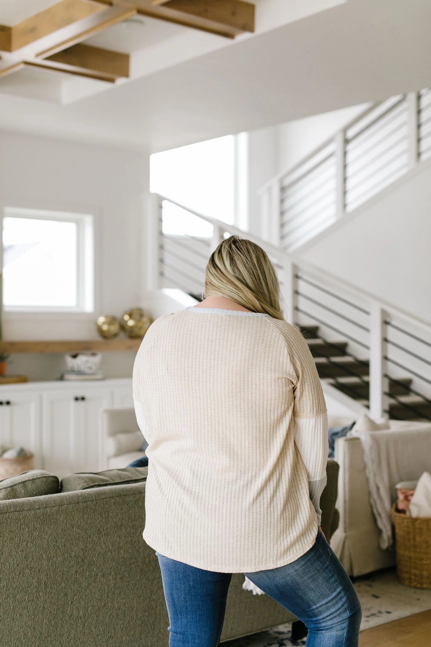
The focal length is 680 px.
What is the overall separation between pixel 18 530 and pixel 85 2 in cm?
268

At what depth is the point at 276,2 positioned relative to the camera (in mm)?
3469

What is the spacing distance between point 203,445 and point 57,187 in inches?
192

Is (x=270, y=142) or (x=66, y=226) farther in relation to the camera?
(x=270, y=142)

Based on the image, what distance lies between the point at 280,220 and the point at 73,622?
6343mm

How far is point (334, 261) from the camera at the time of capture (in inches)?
265

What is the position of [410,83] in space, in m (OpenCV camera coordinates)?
(1.23, -1.51, 4.32)

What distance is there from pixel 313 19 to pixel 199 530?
279 cm

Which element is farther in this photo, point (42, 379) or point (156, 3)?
point (42, 379)

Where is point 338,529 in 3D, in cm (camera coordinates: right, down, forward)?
(62, 103, 344)

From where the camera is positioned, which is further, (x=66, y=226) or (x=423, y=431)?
(x=66, y=226)

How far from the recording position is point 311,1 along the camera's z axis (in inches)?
130

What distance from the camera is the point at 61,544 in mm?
1970

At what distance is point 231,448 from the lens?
1.38 metres

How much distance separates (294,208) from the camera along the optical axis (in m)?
9.05

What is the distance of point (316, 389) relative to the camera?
1439 millimetres

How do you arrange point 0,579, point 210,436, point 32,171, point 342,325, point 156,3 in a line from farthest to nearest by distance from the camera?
point 342,325 → point 32,171 → point 156,3 → point 0,579 → point 210,436

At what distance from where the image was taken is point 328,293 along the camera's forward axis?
6715 mm

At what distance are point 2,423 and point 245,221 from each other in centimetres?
462

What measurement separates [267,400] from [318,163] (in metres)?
6.48

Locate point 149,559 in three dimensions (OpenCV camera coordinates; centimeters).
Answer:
(-21, 75, 218)

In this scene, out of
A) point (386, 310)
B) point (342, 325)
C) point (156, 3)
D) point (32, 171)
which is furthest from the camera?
point (342, 325)

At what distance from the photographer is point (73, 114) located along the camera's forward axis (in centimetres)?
515
